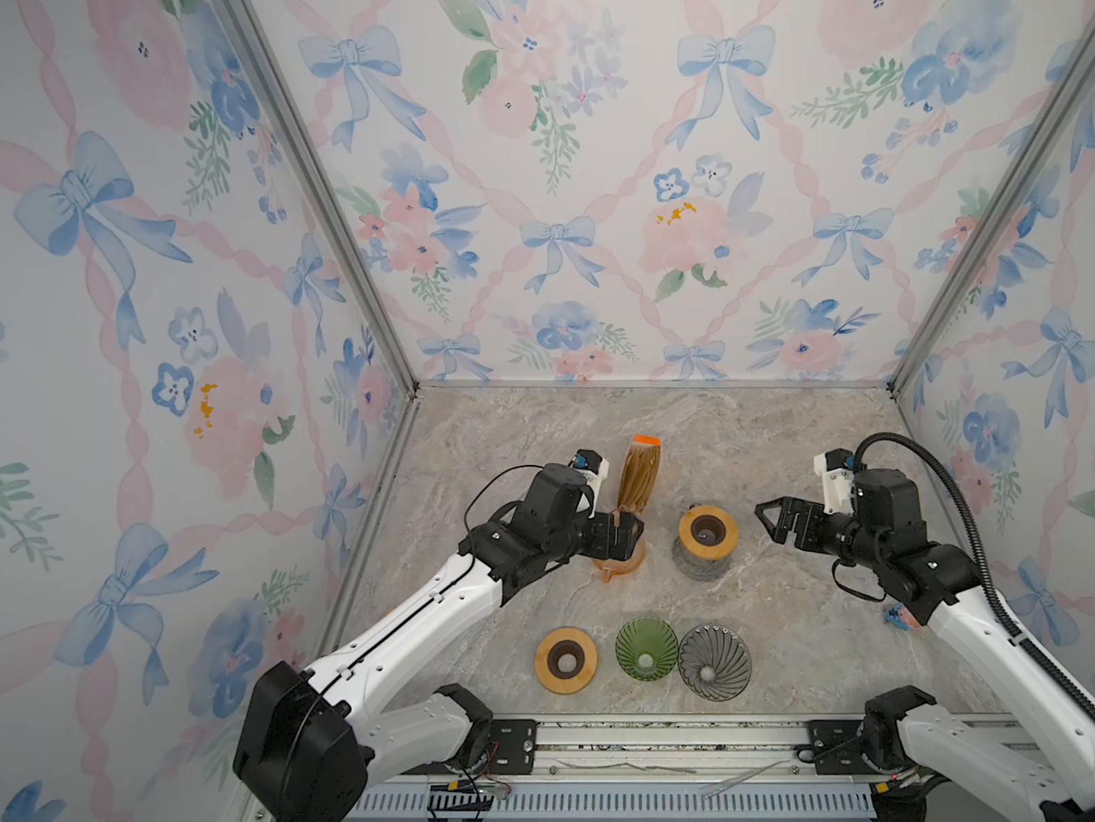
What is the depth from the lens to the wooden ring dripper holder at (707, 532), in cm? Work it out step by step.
Physical size ≈ 9.8 cm
Opposite edges: (686, 512), (728, 553)
Size in pixels = sqrt((728 - 686)^2 + (553 - 512)^2) = 59 px
Focal length ≈ 510 px
Distance from the camera = focal length * physical size / size in pixels = 510 * 9.8 / 59 = 84.7 cm
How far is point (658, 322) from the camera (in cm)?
116.0
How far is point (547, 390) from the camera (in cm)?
124.4
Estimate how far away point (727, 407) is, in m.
1.22
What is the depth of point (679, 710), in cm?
79.6
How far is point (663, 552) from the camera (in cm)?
96.6
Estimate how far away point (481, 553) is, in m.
0.56
